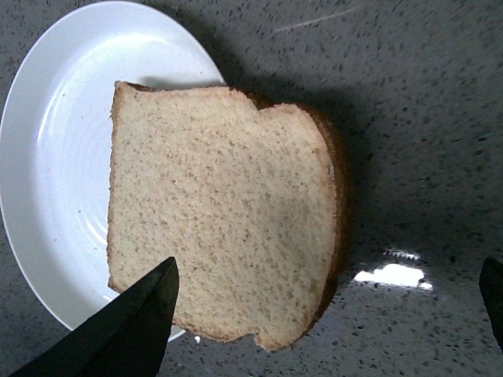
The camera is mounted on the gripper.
Prompt: From fingertips to the plate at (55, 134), what's the distance? No need to be exact.
Response: 8 inches

Prompt: How should I move, left or right, to get my gripper in line with the bread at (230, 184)?
Response: left

Prompt: fingertips to the bread, forward component along the approach axis only? No need to be exact.
Response: 2 inches

